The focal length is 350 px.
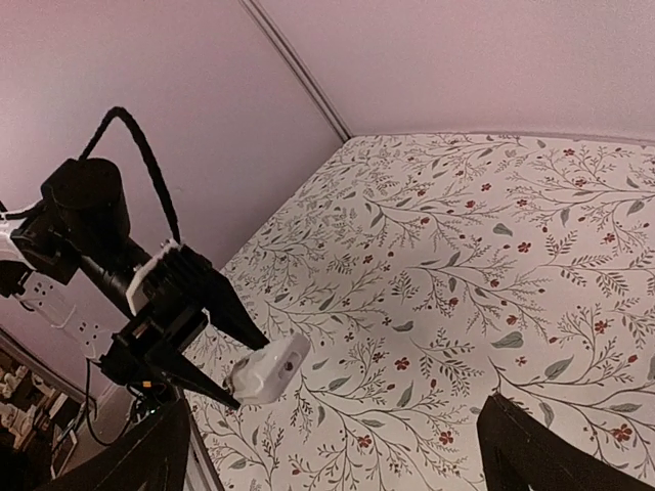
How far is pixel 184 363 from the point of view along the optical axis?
9.09 inches

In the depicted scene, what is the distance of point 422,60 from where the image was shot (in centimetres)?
58.3

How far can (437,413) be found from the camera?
11.98 inches

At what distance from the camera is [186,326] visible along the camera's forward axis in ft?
0.904

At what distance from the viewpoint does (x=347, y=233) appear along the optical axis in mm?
611

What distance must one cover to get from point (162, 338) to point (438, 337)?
0.281 meters

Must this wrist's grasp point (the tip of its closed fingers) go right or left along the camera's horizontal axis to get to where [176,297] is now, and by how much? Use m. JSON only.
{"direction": "left", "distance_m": 0.118}

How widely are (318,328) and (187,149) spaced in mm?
546

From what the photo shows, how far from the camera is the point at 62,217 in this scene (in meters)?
0.206

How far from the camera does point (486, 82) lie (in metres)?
0.519

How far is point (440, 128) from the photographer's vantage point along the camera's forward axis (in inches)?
27.32

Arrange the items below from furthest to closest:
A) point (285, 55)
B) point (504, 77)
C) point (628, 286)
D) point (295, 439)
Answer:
point (285, 55) → point (504, 77) → point (295, 439) → point (628, 286)

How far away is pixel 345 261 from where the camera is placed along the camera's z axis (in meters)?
0.563

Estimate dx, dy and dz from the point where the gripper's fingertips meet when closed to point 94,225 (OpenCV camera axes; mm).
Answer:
(-173, -66, 124)

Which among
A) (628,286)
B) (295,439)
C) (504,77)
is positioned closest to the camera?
(628,286)

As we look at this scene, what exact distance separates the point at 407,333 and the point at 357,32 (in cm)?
59.4

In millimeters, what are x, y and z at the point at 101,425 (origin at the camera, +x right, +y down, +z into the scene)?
(-543, 432, 635)

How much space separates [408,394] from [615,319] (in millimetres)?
225

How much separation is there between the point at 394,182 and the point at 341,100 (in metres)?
0.359

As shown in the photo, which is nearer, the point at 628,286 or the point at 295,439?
the point at 628,286

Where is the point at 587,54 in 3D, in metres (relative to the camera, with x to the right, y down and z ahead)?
(0.359, -0.262, 0.342)

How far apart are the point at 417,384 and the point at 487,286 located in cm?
13.6

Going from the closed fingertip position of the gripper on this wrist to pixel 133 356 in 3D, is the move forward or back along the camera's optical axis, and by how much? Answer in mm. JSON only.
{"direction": "forward", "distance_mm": 134}

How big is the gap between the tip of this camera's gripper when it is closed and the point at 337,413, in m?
0.311

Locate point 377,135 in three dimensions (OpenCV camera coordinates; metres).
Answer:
(0.120, -0.271, 0.842)

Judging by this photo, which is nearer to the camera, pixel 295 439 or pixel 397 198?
pixel 295 439
